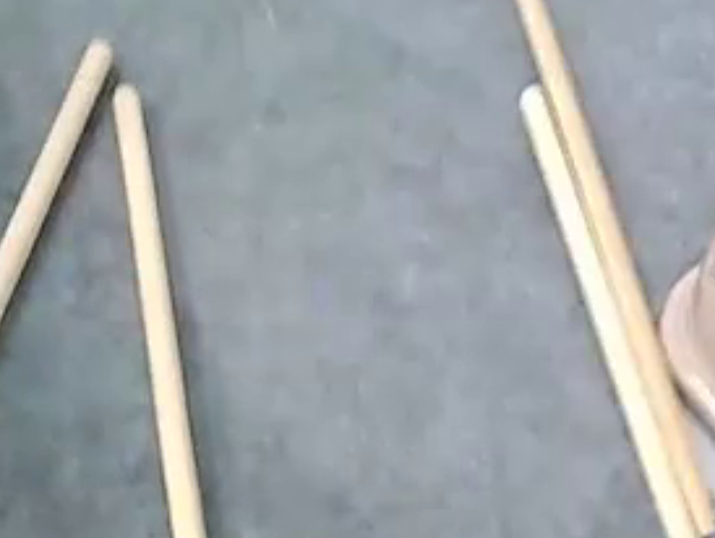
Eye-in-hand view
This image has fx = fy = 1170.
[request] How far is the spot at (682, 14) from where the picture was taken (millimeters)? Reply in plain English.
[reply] The range from the camera to the spot at (682, 14) is 277mm.
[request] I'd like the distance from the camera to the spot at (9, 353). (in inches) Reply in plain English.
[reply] In this image, the depth of the spot at (9, 353) is roughly 9.4in.
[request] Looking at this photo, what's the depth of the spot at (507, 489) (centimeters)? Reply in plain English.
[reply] Measured from the camera, the spot at (507, 489) is 22.4cm away.
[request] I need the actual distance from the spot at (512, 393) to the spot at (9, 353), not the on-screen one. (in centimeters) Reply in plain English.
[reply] The distance of the spot at (512, 393) from the spot at (9, 353) is about 9.8cm.
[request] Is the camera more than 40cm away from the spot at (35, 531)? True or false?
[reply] false
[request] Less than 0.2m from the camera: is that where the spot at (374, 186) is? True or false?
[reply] false
